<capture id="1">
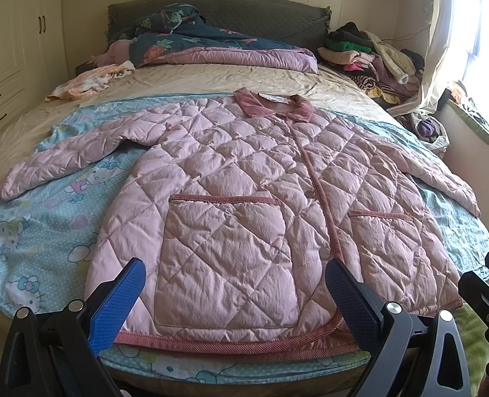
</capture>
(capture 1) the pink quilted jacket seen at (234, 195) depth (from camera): 11.5 inches.
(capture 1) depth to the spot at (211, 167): 13.1 inches.
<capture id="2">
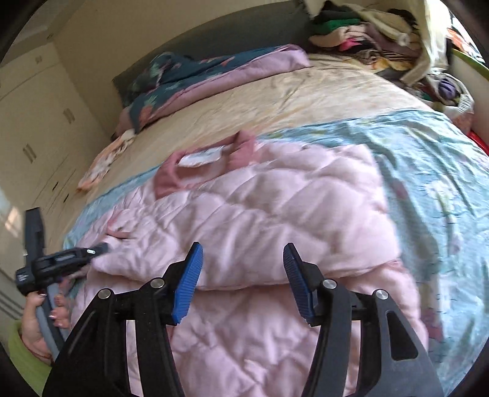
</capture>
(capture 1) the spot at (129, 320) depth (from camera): 6.8 inches.
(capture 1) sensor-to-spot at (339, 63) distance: 58.0 inches.
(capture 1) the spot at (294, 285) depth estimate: 8.8 inches.
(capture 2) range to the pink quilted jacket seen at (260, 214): 8.1 inches.
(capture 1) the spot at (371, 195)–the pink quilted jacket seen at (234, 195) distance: 9.0 inches.
